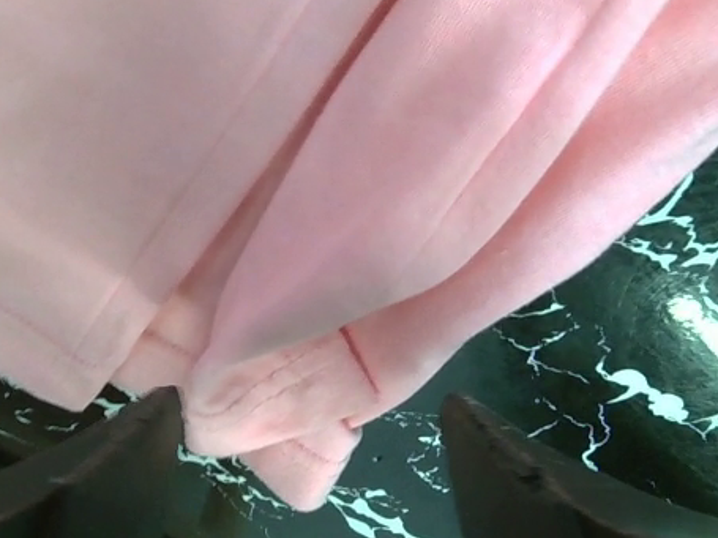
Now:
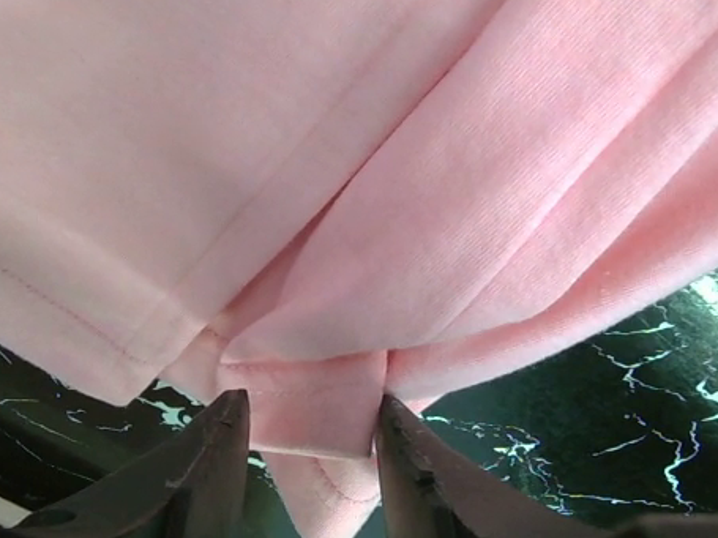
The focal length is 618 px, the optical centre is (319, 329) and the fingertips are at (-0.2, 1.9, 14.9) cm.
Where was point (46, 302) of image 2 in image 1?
[1, 311]
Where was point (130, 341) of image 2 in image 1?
[79, 345]
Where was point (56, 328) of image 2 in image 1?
[12, 336]
